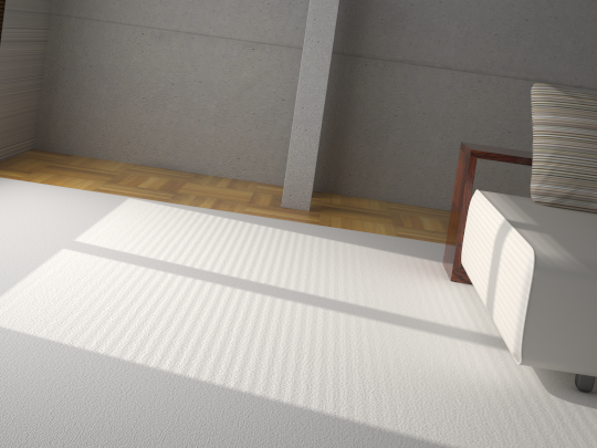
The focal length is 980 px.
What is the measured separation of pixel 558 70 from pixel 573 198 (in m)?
2.84

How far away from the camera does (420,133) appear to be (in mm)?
7597

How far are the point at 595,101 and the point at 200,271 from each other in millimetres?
2213

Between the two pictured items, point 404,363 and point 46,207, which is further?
point 46,207

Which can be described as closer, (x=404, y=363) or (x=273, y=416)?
(x=273, y=416)

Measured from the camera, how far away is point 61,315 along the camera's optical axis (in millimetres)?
3819

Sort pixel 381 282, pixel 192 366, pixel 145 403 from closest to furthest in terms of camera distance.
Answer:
pixel 145 403, pixel 192 366, pixel 381 282

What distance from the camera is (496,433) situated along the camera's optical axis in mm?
3329

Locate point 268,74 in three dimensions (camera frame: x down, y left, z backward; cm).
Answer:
(-116, 24, -756)

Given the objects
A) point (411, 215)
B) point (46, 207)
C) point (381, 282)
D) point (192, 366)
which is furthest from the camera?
point (411, 215)

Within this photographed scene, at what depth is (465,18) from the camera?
742 centimetres

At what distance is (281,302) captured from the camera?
14.6ft

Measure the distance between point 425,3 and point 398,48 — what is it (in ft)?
1.30

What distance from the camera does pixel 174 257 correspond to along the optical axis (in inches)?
196

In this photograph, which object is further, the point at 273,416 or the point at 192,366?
the point at 192,366

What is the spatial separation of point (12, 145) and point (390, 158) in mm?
2877

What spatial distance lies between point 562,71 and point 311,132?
2.16m

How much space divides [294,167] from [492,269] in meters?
2.59

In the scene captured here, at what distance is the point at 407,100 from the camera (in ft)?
24.8

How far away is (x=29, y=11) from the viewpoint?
7.00 meters

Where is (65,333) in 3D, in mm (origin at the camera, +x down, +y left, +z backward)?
(397, 852, -3632)

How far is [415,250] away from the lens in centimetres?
601

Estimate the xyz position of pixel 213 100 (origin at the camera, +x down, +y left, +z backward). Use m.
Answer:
(-0.97, 0.66, -7.61)
